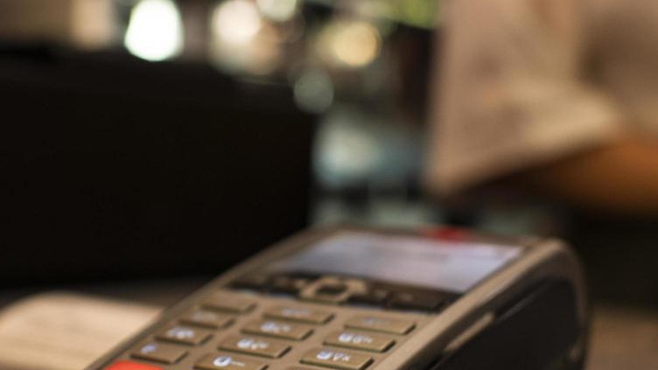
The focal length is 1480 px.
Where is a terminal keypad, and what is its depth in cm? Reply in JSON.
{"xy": [268, 351], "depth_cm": 35.1}
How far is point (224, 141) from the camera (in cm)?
73.4
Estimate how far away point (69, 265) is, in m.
0.675
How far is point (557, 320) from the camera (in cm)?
38.3
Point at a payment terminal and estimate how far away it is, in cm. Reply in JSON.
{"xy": [349, 354], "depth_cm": 34.0}
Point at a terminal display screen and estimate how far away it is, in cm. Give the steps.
Pixel: (402, 261)
Endpoints: (284, 258), (510, 261)
Size in the image = sqrt((510 - 284)^2 + (261 - 258)^2) = 226 px
True size ≈ 6.1 cm
Depth = focal length * true size / size in the image = 1480 * 6.1 / 226 = 39.9 cm
